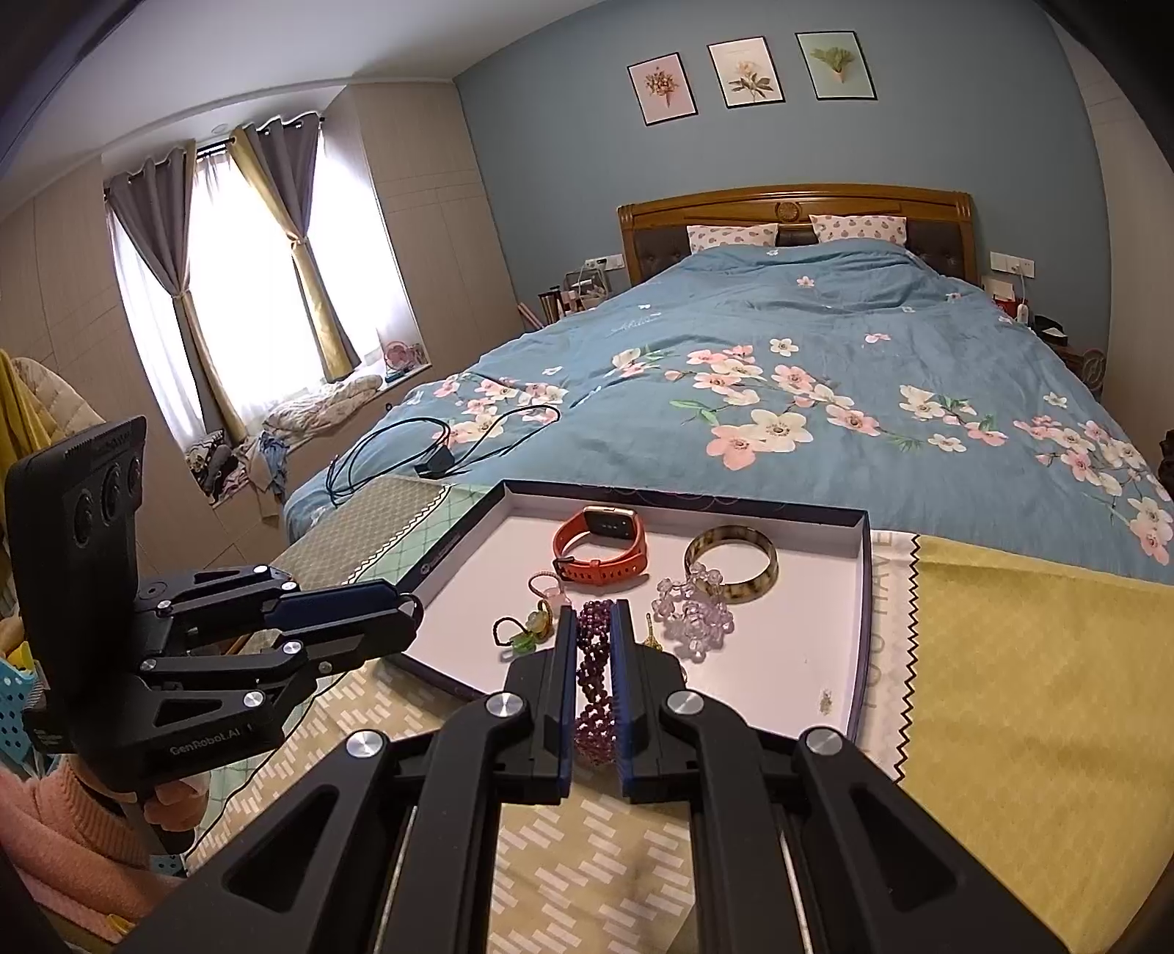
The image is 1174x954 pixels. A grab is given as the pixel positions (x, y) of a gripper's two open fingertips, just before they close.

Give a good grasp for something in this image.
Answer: [[542, 568], [659, 535]]

